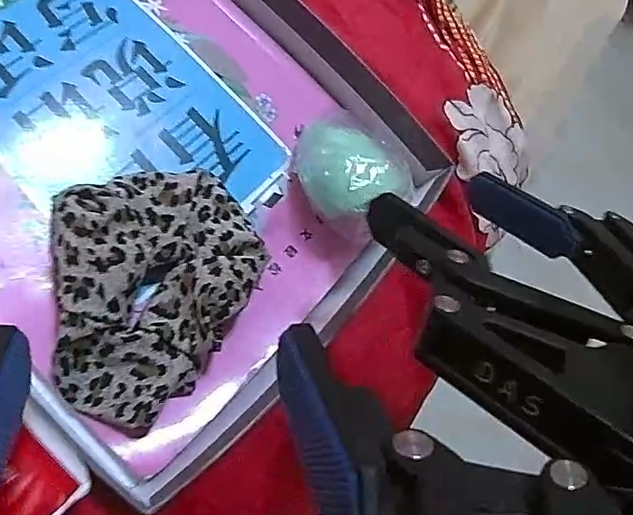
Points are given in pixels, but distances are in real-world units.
- Compute the norm of the vector from the point at [87, 213] to the point at [106, 145]. No need to be exact. Reply in plain English.
- The point at [87, 213] and the point at [106, 145] are 56 millimetres apart.
- Estimate depth: the point at [607, 404]. No need to be exact. Reply in plain English.
- In this image, the depth of the point at [607, 404] is roughly 120 millimetres.
- Is the point at [533, 34] nearer the camera than the point at [106, 145], or is it the reverse? Reply in plain English.
- For the point at [533, 34] versus the point at [106, 145], closer to the camera is the point at [106, 145].
- how far is the point at [607, 404] from the point at [248, 40] in real life
No need to be exact. Reply in plain English.
- The distance separating the point at [248, 40] and the point at [607, 404] is roughly 251 millimetres.
